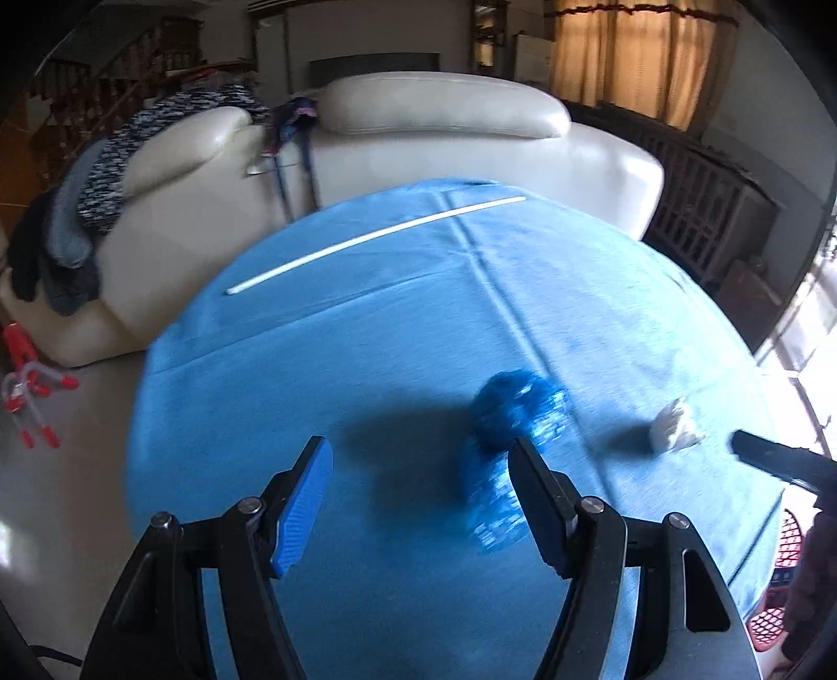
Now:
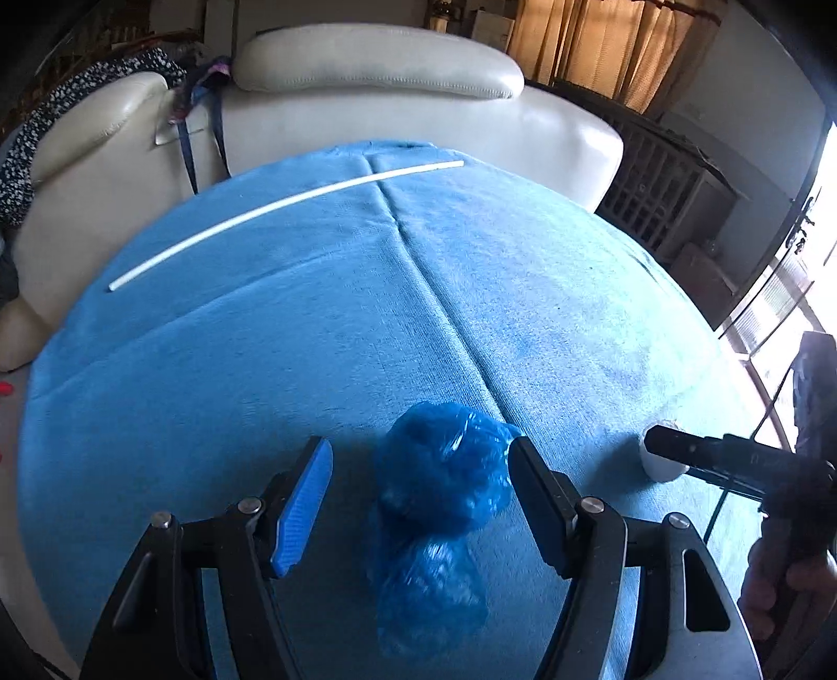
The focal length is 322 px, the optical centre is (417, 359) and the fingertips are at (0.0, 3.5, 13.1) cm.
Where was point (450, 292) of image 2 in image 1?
[518, 305]
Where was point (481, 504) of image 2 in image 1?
[542, 433]
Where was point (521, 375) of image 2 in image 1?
[570, 366]
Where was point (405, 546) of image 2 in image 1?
[489, 462]
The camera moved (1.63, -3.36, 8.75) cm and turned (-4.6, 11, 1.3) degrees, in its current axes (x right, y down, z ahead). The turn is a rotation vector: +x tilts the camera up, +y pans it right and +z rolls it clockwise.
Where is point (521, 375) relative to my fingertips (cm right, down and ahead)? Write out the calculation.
Match in image 1: (570, 366)
Lens distortion: small
Without the rotation = (570, 366) rotated by (4.6, -11, -1.3) degrees = (500, 338)
Shift in y = 338 - 375 = -37 px
Pixels from centre = 338 - 359 = -21 px
Depth = (focal length · move down - pixels from centre · move ahead) / shift = (322 · (-3.36) - (-21) · 8.75) / (-37) = (-1081.92 - (-183.75)) / (-37) = -898.17 / (-37) = 24.3 cm
Right of the camera ≈ 8.2 cm
Down from the camera ≈ 1.3 cm
Offset = (right, down, depth) - fingertips = (8.2, 1.3, 24.3) - (0.0, 3.5, 13.1) = (8.2, -2.2, 11.2) cm
Would the fingertips close on that exact spot? no
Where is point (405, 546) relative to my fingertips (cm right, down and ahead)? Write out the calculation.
Match in image 1: (489, 462)
Lens distortion: too large to triangulate
Depth by eye ≈ 12.0 cm
Right of the camera ≈ -0.5 cm
Down from the camera ≈ 8.0 cm
Offset = (right, down, depth) - fingertips = (-0.5, 8.0, 12.0) - (0.0, 3.5, 13.1) = (-0.5, 4.5, -1.1) cm
Would the fingertips close on that exact spot? no
